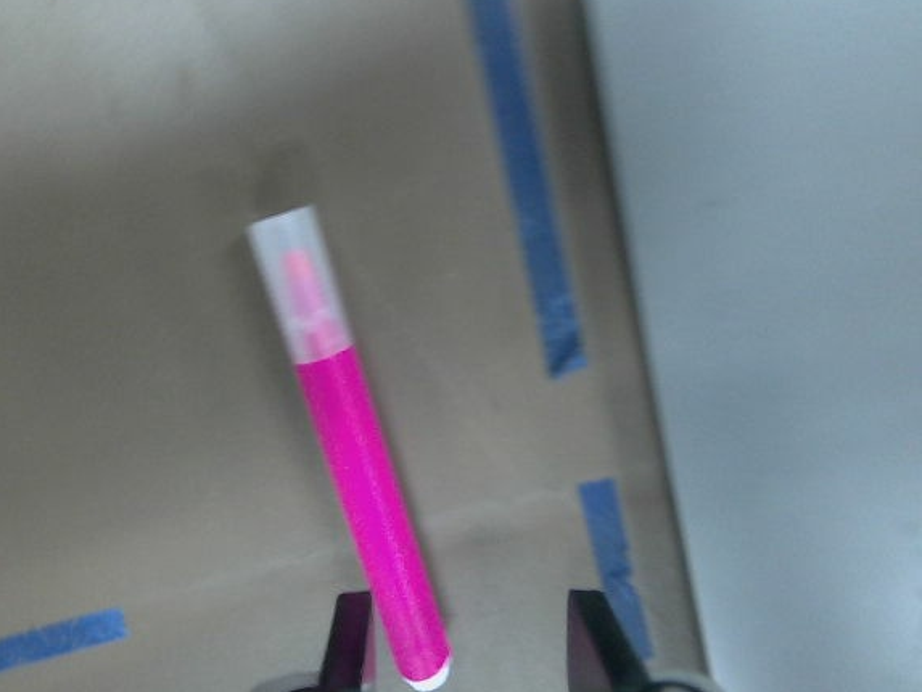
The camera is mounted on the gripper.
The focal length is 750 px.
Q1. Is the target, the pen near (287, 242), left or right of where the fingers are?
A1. left

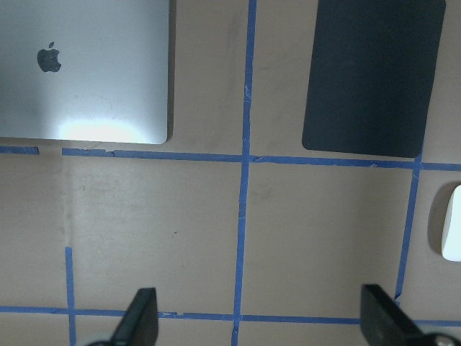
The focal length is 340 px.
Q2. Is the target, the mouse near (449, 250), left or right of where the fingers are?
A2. right

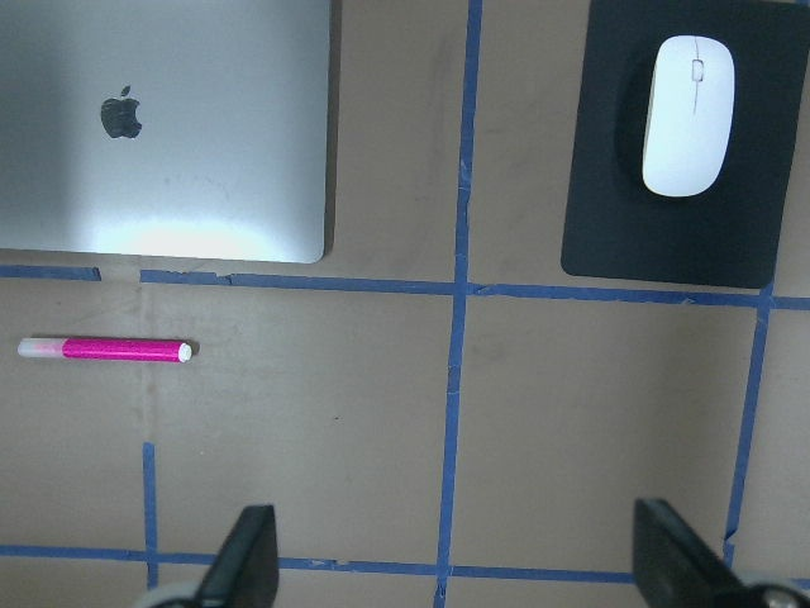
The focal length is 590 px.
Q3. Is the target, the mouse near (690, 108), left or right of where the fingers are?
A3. right

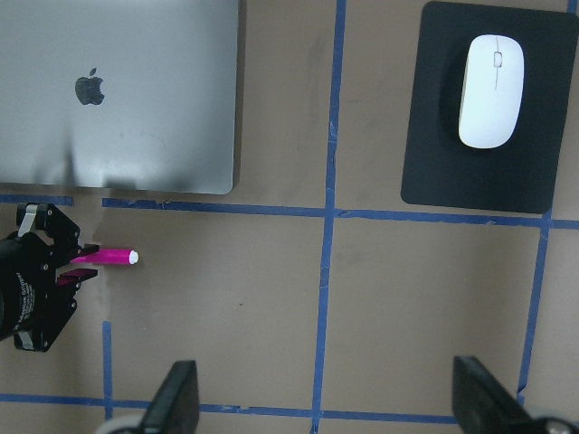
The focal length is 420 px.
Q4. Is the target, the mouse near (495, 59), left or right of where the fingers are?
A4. right

